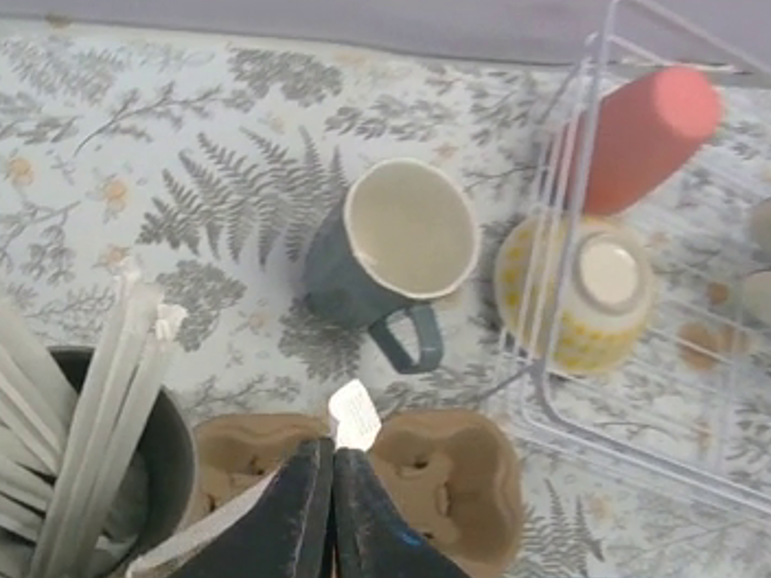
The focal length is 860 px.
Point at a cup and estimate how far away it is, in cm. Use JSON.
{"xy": [393, 248], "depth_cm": 48.8}
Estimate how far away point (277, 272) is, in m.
0.57
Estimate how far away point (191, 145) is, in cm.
57.1
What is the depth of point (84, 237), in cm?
53.3
